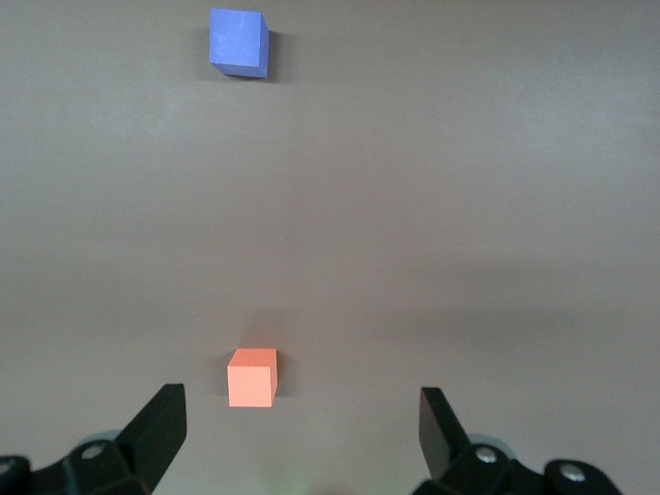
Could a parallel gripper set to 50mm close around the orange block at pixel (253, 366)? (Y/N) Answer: N.
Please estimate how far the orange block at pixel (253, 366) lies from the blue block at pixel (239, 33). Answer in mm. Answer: 427
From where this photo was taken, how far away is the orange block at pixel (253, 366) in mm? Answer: 556
